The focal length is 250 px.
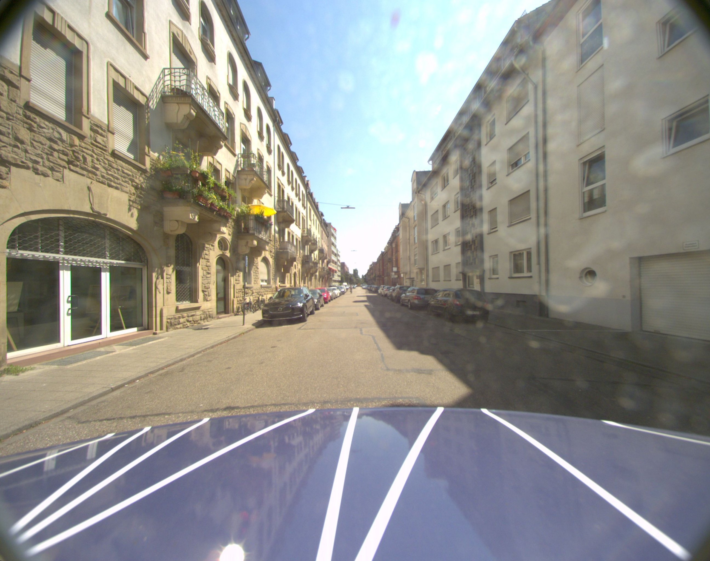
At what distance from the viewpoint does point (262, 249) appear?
16.0 m

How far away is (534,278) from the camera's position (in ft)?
38.4

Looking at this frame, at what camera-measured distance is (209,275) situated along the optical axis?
36.7 ft

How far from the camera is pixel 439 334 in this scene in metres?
8.46

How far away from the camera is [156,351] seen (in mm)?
6743

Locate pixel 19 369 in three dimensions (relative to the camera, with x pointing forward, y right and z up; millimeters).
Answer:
(4855, -6558, -1685)

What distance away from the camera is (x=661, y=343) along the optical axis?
670cm

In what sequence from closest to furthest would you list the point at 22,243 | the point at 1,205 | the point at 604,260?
the point at 1,205 < the point at 22,243 < the point at 604,260

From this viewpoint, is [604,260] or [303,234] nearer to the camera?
[604,260]

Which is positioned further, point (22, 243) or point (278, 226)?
point (278, 226)

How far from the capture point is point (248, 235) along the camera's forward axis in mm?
13873

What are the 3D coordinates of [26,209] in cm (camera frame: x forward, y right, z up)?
(496, -656, 146)

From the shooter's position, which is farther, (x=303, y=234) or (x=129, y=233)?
(x=303, y=234)

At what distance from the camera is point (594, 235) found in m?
8.76

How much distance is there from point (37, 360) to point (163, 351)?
2.16 m

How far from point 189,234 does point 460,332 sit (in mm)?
11130

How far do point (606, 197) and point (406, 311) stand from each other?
33.1 feet

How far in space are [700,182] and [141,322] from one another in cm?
1591

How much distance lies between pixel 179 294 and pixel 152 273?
5.41ft

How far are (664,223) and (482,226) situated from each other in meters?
9.45

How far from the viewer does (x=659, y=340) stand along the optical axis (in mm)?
7059

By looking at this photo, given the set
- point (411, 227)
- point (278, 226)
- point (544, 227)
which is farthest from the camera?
point (411, 227)

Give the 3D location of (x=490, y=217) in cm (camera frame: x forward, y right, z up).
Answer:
(1544, 832, 407)
